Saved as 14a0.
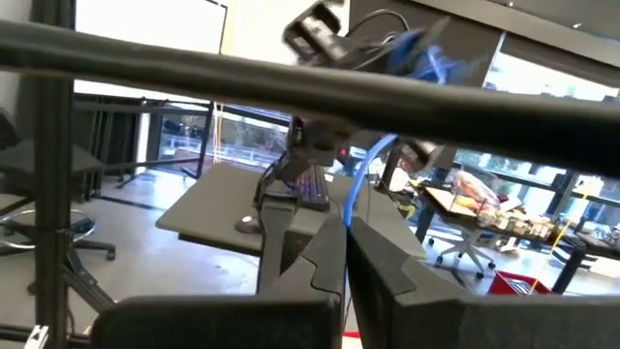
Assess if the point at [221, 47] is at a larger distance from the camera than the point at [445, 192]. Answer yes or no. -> Yes.
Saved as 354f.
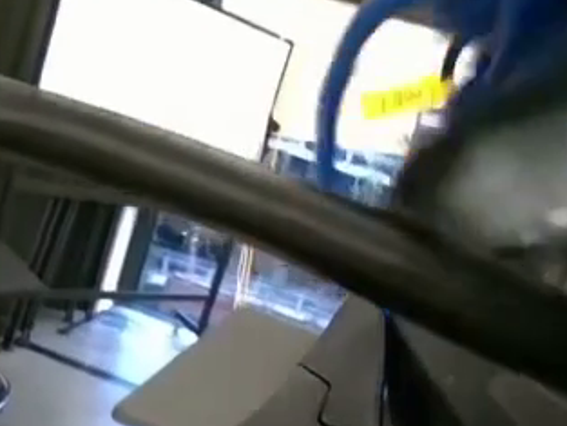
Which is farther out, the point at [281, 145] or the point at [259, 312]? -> point at [281, 145]
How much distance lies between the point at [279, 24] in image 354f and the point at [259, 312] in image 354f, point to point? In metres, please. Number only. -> 2.20
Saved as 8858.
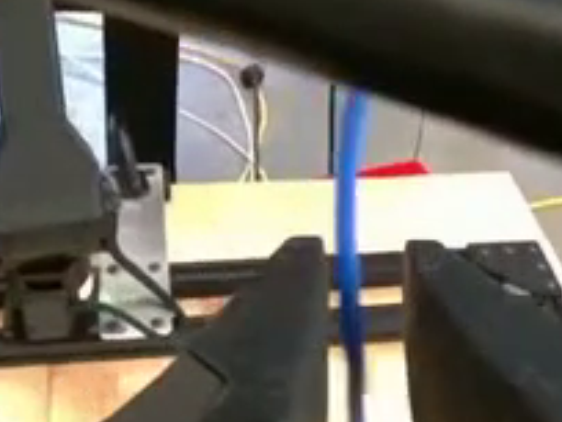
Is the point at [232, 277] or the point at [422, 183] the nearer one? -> point at [232, 277]
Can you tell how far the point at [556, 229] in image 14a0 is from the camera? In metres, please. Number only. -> 2.06
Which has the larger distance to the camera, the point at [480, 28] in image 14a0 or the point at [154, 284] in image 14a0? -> point at [480, 28] in image 14a0
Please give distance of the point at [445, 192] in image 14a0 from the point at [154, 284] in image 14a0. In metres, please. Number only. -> 2.05
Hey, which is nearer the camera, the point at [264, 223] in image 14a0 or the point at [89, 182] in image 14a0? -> point at [264, 223] in image 14a0
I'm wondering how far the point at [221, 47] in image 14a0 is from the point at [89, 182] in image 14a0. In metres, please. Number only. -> 1.56
